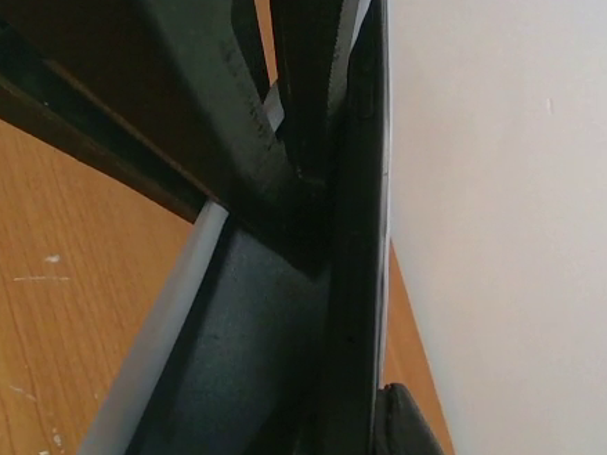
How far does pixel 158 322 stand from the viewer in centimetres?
8.5

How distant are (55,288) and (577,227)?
0.405m

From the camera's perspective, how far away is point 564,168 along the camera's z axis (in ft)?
1.480

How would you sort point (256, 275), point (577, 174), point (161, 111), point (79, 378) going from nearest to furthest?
point (161, 111) → point (256, 275) → point (79, 378) → point (577, 174)

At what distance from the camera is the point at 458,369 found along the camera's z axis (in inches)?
22.24

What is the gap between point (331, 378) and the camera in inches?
3.23

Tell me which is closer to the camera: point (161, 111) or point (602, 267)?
point (161, 111)

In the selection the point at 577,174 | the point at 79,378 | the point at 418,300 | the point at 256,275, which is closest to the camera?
the point at 256,275

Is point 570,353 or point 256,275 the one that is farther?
point 570,353

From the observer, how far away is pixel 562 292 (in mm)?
477

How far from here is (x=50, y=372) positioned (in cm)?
31.1

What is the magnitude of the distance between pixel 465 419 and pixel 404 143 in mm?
303

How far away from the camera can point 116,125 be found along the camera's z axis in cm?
8.5

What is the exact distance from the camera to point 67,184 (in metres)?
0.340

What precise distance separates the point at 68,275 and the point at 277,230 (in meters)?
0.273

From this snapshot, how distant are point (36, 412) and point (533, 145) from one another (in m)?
0.420

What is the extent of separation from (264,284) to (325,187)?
0.071 feet

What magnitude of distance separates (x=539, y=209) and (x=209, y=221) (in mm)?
446

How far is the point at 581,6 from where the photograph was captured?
41.6 cm

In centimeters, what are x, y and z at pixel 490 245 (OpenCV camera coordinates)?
(18.0, 1.7, 51.1)

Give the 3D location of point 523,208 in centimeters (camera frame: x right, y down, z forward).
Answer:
(20.1, -1.8, 48.2)

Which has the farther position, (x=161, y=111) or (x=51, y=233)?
(x=51, y=233)

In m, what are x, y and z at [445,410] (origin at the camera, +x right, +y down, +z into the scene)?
(0.157, 0.200, 0.586)
